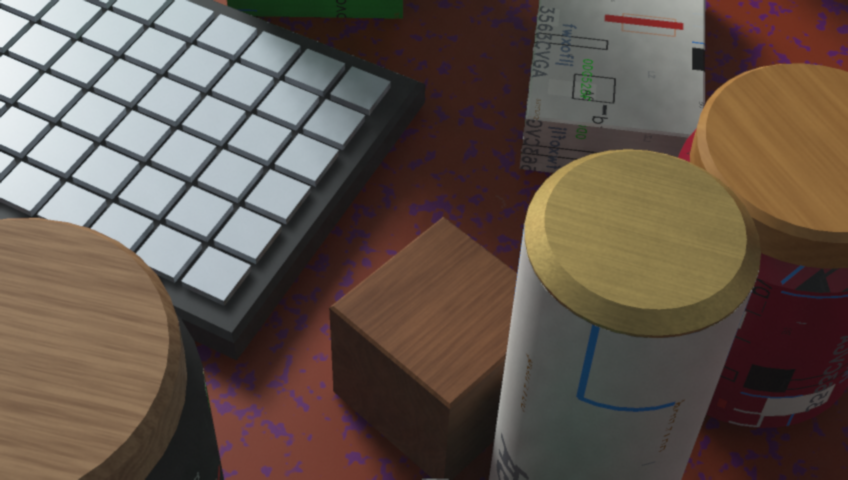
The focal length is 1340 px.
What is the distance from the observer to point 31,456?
24.3 cm

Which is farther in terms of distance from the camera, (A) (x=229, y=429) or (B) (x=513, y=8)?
(B) (x=513, y=8)

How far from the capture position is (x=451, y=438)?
1.261ft

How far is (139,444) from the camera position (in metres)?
0.25

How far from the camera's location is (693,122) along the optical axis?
0.46 meters

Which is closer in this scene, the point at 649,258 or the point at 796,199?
the point at 649,258

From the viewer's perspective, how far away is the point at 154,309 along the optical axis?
264 mm

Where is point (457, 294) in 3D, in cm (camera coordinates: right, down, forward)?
(1.0, 1.6, 39.2)

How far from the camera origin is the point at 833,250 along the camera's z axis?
1.145 ft

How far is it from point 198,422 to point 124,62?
250 millimetres

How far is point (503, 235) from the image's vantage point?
46.7cm

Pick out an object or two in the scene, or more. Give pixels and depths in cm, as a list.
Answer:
- can (621, 318): 28.6 cm

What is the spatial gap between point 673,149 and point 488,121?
0.07 metres

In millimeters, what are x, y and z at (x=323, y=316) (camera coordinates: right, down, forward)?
(-33, 25, 444)

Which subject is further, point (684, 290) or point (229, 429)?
point (229, 429)

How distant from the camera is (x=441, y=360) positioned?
37.8cm

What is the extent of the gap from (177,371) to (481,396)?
0.14 metres

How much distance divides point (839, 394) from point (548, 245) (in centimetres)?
16.7
